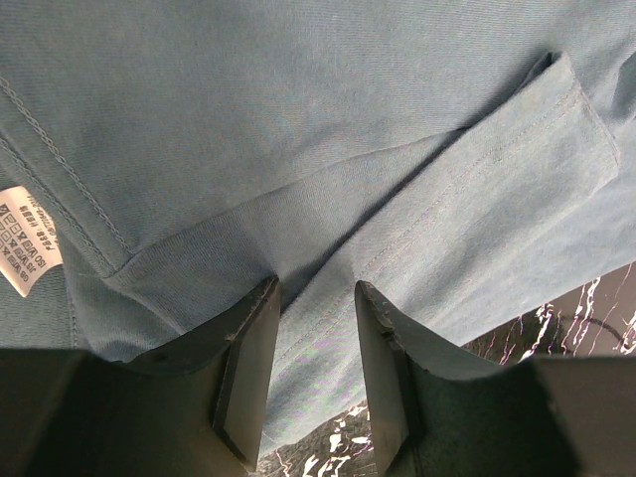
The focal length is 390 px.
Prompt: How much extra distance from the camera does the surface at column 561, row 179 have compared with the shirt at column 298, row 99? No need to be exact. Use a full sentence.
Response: The depth of the surface at column 561, row 179 exceeds that of the shirt at column 298, row 99 by 6 centimeters.

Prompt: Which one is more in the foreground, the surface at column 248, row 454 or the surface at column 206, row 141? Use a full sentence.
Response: The nearer to the camera, of the surface at column 248, row 454 and the surface at column 206, row 141, is the surface at column 248, row 454.

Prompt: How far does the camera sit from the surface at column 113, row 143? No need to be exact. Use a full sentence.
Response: Relative to the camera, the surface at column 113, row 143 sits at a depth of 11 centimeters.

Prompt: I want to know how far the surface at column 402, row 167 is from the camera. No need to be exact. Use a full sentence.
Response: The camera sees the surface at column 402, row 167 at a depth of 15 centimeters.

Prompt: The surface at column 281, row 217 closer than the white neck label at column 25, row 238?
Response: no

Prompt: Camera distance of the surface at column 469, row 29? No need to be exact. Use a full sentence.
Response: In camera coordinates, the surface at column 469, row 29 has a depth of 14 centimeters.

